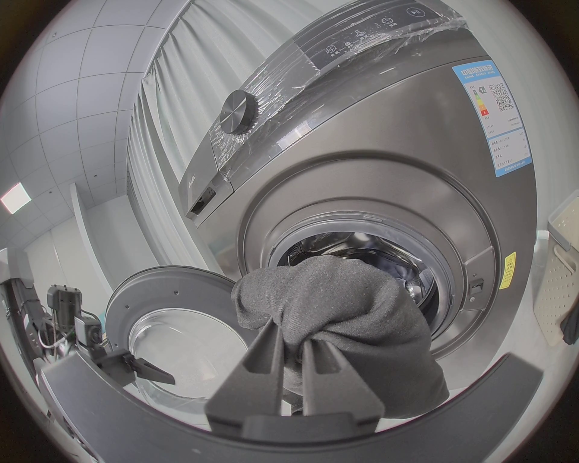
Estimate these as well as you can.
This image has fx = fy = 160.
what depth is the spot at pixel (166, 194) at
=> The spot at pixel (166, 194) appears at a camera distance of 114 centimeters.
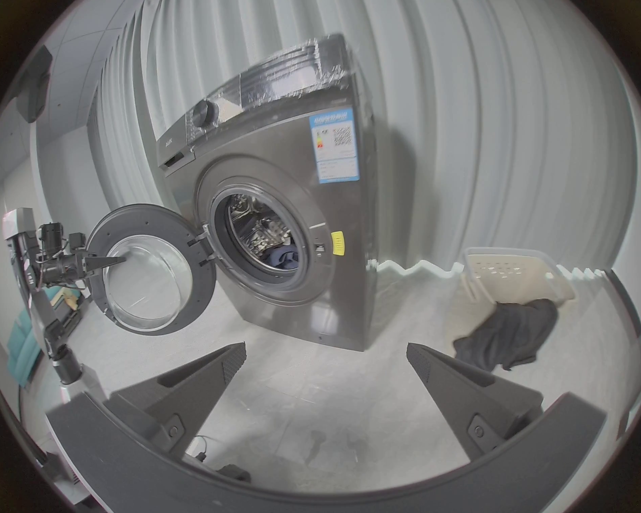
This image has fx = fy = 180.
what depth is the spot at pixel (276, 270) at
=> The spot at pixel (276, 270) appears at a camera distance of 60 centimeters.
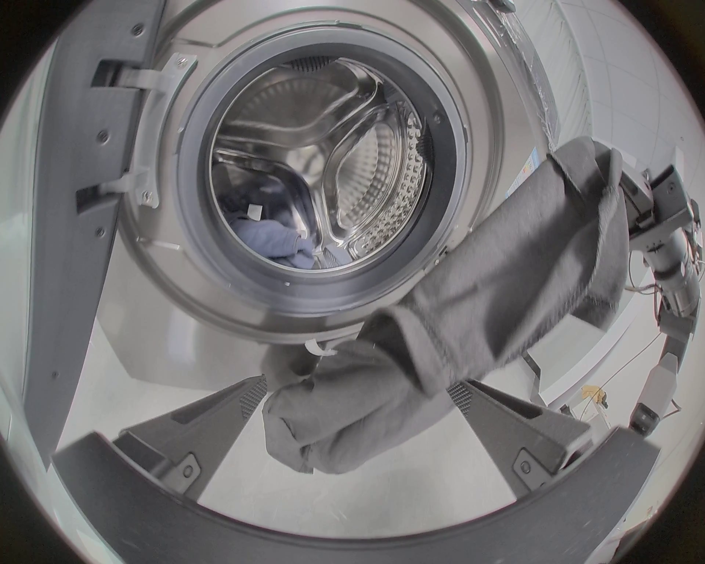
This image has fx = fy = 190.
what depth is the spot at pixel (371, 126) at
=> The spot at pixel (371, 126) appears at a camera distance of 39 centimeters.
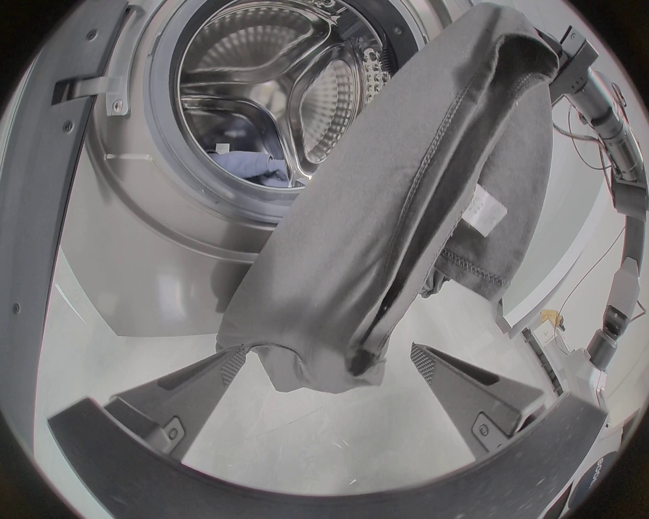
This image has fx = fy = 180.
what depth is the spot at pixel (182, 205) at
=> The spot at pixel (182, 205) appears at a camera distance of 15 centimeters.
